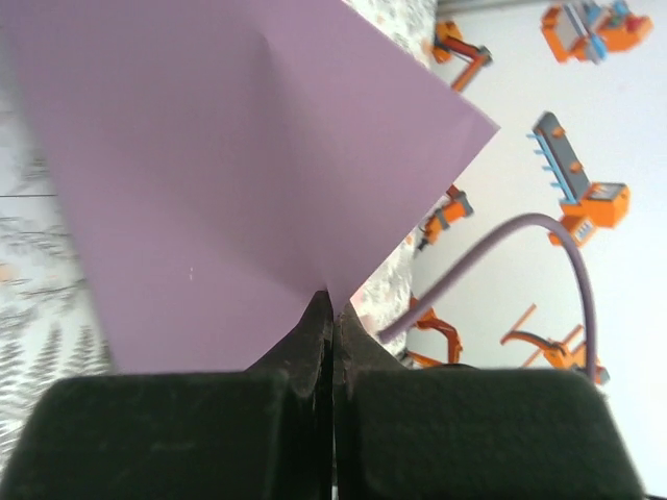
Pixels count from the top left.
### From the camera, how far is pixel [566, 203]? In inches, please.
Maybe 29.0 in.

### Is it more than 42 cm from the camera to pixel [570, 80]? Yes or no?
yes

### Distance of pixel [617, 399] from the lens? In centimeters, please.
Estimated at 71.5 cm.

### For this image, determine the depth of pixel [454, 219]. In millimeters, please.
835 mm.

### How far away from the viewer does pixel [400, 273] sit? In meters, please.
That's 0.755 m.

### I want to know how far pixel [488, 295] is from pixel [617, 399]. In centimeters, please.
Close to 27.8 cm.

